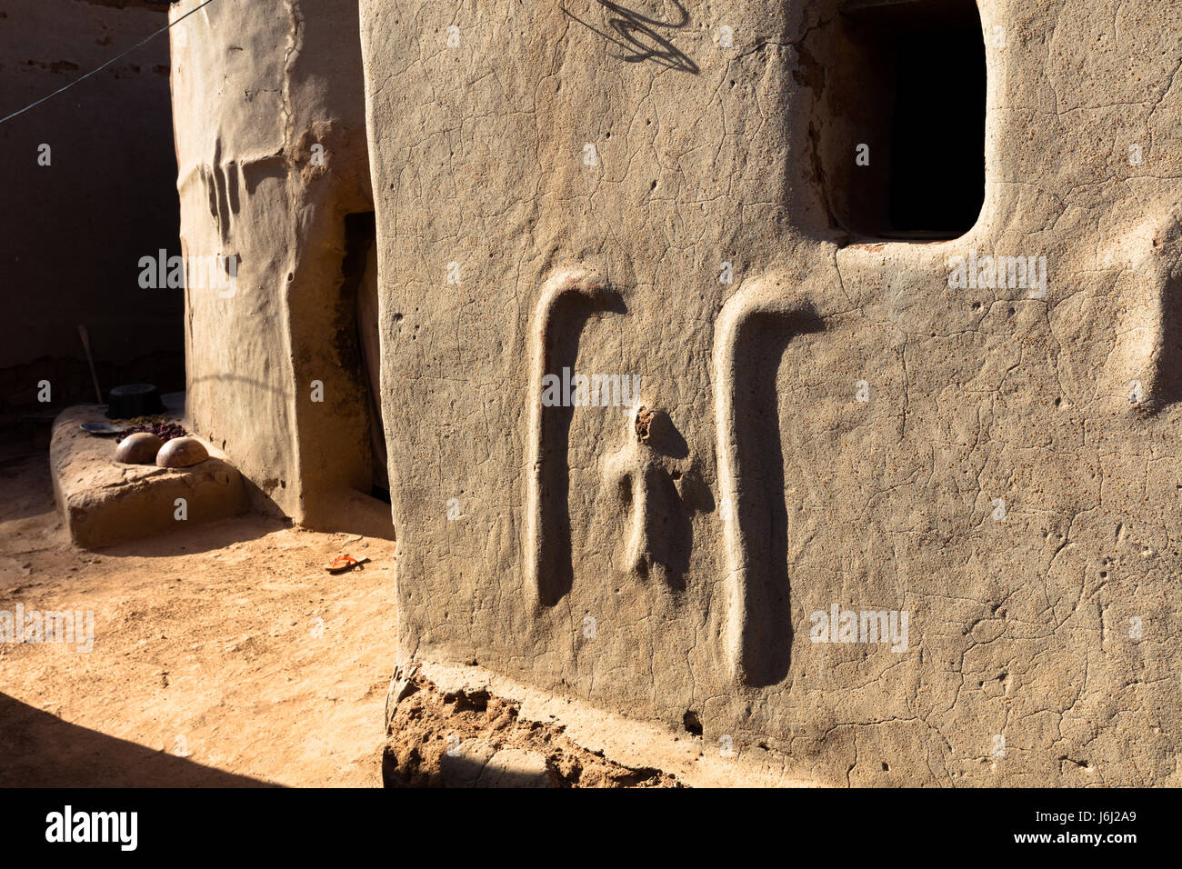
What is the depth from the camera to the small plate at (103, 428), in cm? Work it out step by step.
Edge pixels: (80, 428), (126, 428)
True size across the view ≈ 34.0 cm
Size in the image = 126 − 80 = 46 px
Focal length ≈ 980 px
Depth = focal length × true size / size in the image = 980 × 34.0 / 46 = 724.3 cm
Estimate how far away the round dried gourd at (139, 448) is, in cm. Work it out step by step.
Edge pixels: (116, 447), (160, 448)
True size across the view ≈ 29.9 cm
Size in the image = √((160 − 116)² + (448 − 447)²) = 44 px
Depth = focal length × true size / size in the image = 980 × 29.9 / 44 = 666.0 cm
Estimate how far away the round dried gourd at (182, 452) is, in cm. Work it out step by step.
Edge pixels: (156, 457), (208, 452)
True size across the view ≈ 35.4 cm
Size in the image = √((208 − 156)² + (457 − 452)²) = 52 px
Depth = focal length × true size / size in the image = 980 × 35.4 / 52 = 667.2 cm
